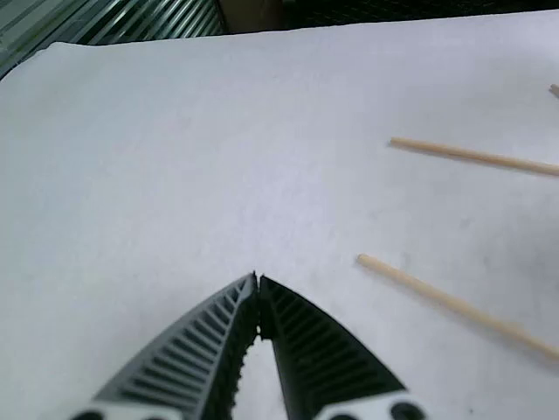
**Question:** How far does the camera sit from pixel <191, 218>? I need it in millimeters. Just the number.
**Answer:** 292

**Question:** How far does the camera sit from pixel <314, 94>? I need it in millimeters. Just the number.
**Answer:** 359

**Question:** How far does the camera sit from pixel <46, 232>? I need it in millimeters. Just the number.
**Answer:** 314

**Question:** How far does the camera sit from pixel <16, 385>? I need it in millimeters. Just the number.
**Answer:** 235

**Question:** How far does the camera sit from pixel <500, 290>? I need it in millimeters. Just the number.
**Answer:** 215

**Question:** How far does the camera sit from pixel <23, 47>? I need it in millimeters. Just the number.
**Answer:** 550

